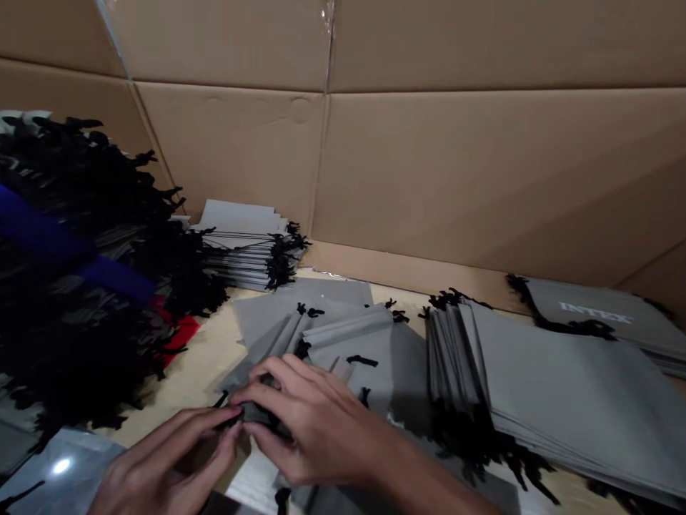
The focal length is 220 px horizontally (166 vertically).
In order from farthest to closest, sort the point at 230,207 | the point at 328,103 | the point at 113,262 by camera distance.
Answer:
the point at 230,207, the point at 328,103, the point at 113,262

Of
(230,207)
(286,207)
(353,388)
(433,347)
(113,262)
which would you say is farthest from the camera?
(286,207)

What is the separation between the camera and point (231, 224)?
0.489 m

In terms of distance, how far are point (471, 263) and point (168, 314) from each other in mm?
711

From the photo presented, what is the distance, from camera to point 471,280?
0.602 m

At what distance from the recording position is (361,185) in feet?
1.914

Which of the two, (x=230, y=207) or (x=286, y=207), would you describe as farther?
(x=286, y=207)

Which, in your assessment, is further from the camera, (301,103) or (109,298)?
(301,103)

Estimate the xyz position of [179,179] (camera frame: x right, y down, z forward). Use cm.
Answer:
(-38.5, -24.9, 46.7)

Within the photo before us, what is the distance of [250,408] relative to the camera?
0.242 metres

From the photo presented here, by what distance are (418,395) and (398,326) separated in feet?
0.415

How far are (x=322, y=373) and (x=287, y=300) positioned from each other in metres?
0.202

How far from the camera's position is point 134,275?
226 mm

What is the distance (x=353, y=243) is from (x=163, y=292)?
50.0 cm

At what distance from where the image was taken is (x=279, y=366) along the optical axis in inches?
9.18

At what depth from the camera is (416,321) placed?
446 mm

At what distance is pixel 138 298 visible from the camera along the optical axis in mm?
233

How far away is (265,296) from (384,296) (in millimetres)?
250

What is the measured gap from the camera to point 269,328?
364mm

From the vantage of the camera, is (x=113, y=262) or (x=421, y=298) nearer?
(x=113, y=262)

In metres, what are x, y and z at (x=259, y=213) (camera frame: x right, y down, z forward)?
(-0.213, -0.151, 0.548)

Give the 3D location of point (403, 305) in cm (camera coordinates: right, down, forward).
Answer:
(11.7, 12.7, 48.4)

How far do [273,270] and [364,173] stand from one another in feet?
1.259
